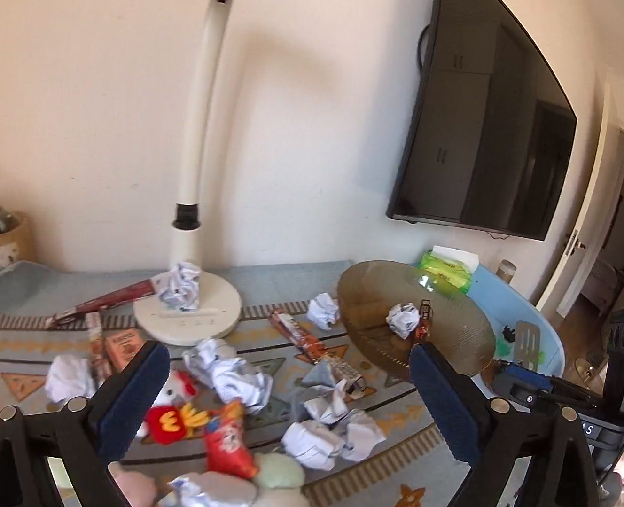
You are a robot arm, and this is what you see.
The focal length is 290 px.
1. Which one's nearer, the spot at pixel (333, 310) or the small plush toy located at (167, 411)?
The small plush toy located at (167, 411).
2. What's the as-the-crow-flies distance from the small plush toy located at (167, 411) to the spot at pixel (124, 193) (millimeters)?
315mm.
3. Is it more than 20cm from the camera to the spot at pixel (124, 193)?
Yes.
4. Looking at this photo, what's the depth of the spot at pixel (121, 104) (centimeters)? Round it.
30cm.
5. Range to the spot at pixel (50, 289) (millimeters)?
312mm.
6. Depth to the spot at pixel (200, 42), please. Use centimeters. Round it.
25cm.
